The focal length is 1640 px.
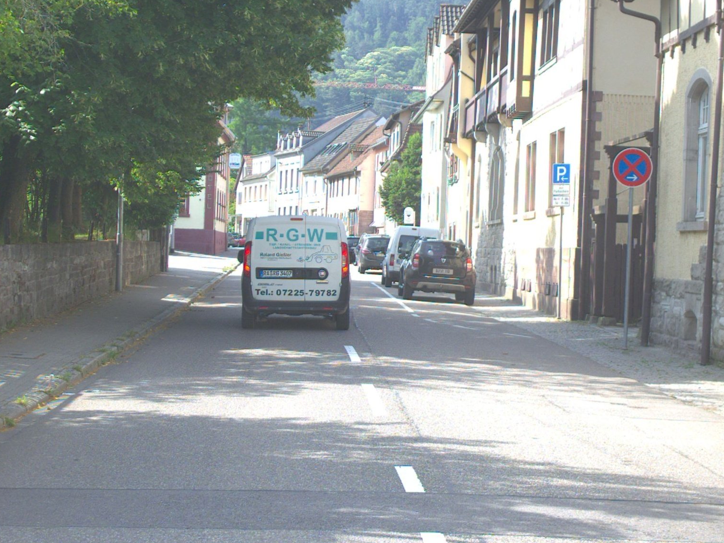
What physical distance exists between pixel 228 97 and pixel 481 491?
19.8m

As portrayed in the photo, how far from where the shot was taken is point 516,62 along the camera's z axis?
46.7m

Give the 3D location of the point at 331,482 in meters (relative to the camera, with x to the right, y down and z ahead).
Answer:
(-0.19, 1.28, 10.00)

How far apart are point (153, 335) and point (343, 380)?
686 centimetres

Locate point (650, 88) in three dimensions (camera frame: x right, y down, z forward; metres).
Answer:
(5.89, -3.72, 33.56)

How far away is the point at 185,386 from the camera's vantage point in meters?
15.8

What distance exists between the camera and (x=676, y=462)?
11.5 meters

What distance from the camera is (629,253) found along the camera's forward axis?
104 ft

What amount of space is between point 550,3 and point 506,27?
926 cm

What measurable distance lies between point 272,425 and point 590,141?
22.4 meters

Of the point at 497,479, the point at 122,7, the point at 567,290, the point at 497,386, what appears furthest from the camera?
the point at 567,290

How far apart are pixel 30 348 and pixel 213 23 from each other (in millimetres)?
7962

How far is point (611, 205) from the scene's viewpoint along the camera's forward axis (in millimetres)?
33583

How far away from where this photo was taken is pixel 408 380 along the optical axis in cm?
1687

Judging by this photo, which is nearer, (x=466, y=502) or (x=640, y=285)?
(x=466, y=502)

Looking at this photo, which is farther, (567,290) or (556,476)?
(567,290)

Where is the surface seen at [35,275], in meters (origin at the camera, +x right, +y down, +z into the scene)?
(-4.54, 0.05, 22.67)

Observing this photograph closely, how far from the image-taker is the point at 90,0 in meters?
20.0

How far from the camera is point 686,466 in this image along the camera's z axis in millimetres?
11377

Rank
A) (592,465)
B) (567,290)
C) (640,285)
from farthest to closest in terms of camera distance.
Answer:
1. (567,290)
2. (640,285)
3. (592,465)

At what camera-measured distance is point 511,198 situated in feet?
167

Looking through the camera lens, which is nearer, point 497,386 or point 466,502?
point 466,502

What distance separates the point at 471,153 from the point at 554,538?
186ft
